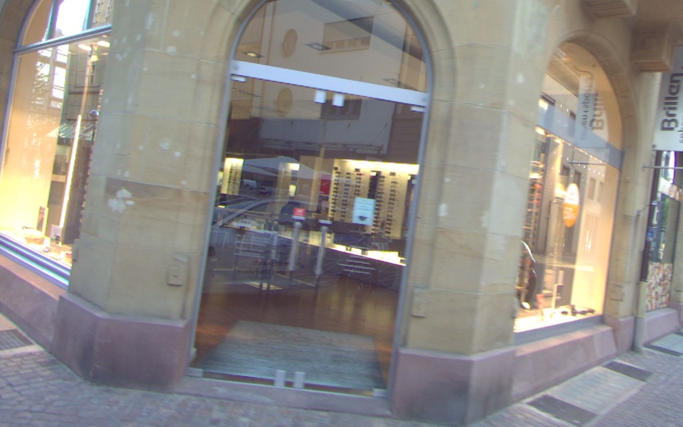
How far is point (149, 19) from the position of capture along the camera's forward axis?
3.68 metres

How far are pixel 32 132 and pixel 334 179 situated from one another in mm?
5468

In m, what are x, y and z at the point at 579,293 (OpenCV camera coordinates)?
(3.30, 1.06, 6.90)

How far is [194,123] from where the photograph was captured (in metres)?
3.70

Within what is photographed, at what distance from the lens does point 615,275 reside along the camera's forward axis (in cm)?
653

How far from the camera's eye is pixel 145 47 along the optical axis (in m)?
3.69

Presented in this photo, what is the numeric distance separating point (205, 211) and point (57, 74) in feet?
14.2

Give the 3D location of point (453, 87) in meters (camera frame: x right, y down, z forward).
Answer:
(0.82, -0.88, 3.70)

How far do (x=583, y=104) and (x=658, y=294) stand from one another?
3.90 metres

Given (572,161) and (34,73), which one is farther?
(572,161)

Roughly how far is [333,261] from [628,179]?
18.9 feet

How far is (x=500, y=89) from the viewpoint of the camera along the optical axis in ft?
12.1

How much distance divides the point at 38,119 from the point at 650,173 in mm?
7988

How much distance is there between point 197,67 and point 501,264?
2.59 meters

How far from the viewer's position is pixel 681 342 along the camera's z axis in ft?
26.6

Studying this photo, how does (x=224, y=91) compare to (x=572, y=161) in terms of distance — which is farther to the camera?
(x=572, y=161)

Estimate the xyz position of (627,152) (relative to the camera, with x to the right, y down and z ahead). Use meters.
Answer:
(3.78, -0.78, 6.50)

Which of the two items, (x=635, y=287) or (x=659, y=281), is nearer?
(x=635, y=287)

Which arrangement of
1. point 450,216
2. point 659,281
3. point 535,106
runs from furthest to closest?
point 659,281 > point 535,106 > point 450,216

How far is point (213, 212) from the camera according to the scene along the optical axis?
153 inches

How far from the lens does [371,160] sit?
32.8 ft

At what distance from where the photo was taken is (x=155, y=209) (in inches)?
146

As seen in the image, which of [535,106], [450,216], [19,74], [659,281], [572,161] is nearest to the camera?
[450,216]
